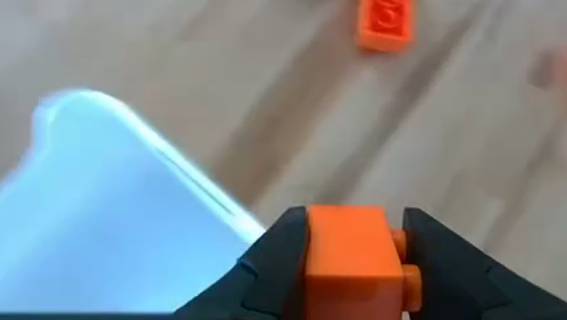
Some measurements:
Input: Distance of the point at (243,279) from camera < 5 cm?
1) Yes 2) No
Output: 2
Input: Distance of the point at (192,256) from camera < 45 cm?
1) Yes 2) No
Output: 1
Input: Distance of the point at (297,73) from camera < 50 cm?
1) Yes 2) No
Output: 1
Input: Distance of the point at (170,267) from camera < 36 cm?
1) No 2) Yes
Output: 2
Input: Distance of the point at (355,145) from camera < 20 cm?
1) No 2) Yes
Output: 1
